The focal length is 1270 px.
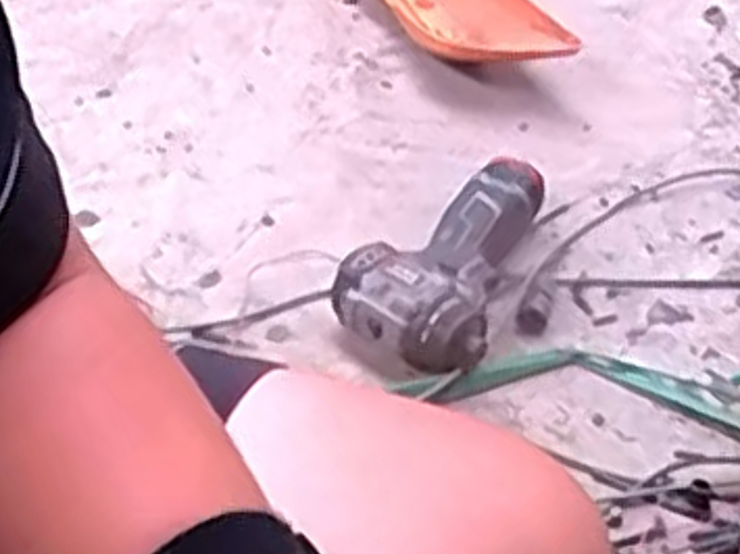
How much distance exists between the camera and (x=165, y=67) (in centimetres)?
122.8

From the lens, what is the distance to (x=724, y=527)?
0.773m

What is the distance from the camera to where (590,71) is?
121.4 centimetres

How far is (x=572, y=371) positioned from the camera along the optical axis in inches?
34.72

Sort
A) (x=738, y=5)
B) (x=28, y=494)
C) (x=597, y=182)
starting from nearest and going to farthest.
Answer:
(x=28, y=494) < (x=597, y=182) < (x=738, y=5)

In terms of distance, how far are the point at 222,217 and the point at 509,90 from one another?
0.324 metres

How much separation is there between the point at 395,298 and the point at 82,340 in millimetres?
490

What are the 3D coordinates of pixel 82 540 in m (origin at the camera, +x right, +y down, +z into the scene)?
(-0.080, 0.073, 0.350)

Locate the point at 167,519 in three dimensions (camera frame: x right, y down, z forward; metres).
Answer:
(-0.057, 0.068, 0.355)

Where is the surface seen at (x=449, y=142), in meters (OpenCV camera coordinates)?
(0.069, -0.116, 1.102)

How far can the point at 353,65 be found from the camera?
47.79 inches

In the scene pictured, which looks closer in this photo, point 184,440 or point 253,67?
point 184,440

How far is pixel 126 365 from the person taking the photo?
1.260 ft

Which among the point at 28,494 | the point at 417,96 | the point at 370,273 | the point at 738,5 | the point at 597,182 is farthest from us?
the point at 738,5

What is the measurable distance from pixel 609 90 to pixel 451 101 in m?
0.152

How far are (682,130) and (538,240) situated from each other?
208 millimetres

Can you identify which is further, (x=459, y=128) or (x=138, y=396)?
(x=459, y=128)

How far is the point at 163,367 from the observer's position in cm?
39.5

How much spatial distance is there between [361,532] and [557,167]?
27.33 inches

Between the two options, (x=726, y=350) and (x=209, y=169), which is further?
(x=209, y=169)

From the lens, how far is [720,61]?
1.226m

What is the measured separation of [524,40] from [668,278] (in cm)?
30.2

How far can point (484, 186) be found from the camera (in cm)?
96.1
